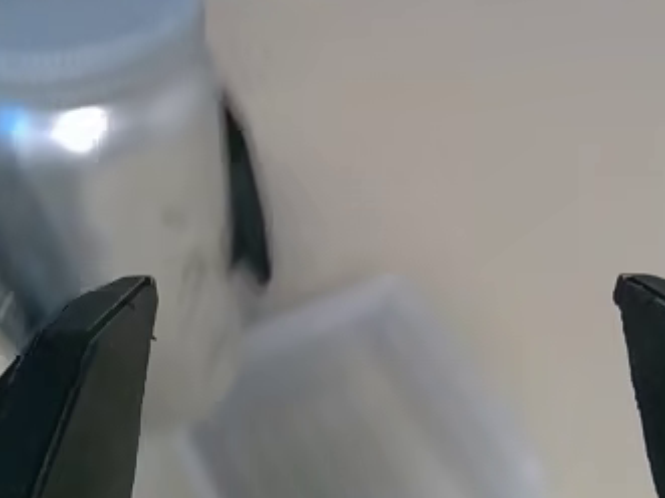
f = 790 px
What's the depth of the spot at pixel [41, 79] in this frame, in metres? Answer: 0.143 m
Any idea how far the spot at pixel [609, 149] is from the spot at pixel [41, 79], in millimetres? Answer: 345 mm
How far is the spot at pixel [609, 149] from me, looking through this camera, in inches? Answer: 16.7 in
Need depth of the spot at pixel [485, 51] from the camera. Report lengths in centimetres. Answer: 48.2 cm
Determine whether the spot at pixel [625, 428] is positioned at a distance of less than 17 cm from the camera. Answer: No
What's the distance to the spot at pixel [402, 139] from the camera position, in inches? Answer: 16.6 in
